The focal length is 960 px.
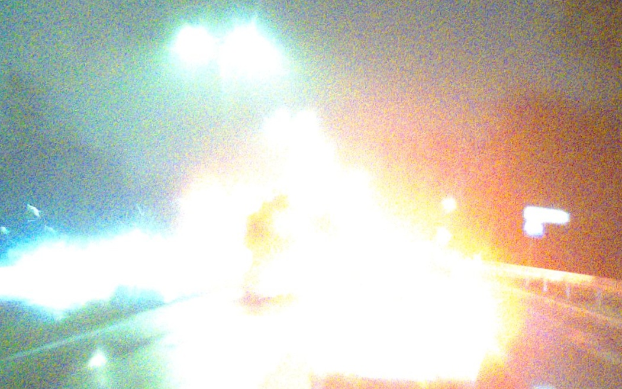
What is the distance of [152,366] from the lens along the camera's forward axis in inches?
508

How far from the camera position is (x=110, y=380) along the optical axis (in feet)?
36.7

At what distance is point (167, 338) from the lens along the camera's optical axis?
16.3 metres

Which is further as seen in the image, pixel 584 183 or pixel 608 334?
pixel 584 183

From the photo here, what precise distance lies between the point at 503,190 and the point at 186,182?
1398cm

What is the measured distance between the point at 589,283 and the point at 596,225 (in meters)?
2.32

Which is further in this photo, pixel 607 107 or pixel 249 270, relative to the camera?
pixel 249 270

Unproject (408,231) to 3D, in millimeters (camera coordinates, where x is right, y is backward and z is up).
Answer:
(942, -9176, -336)

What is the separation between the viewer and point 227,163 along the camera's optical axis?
142 ft

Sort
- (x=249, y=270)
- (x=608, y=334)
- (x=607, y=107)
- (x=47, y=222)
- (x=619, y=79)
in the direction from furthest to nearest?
(x=47, y=222) > (x=249, y=270) > (x=607, y=107) > (x=619, y=79) > (x=608, y=334)

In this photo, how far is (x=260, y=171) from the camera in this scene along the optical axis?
43137mm

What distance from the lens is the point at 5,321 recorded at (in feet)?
54.2

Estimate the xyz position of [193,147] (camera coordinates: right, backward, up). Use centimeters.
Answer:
(-517, -4295, 198)

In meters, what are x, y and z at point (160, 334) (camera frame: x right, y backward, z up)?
(-2.55, -16.47, -2.28)

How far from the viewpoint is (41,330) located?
17.0 meters

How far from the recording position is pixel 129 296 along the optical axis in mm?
24392

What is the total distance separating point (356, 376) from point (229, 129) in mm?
34875

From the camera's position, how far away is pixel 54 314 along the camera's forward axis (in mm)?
18383

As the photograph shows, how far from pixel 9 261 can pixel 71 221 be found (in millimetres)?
9497

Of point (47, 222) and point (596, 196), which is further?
point (47, 222)

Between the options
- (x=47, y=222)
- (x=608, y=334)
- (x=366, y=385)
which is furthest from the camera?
(x=47, y=222)

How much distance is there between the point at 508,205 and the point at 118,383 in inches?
1185

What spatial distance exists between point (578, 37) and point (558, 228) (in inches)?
793
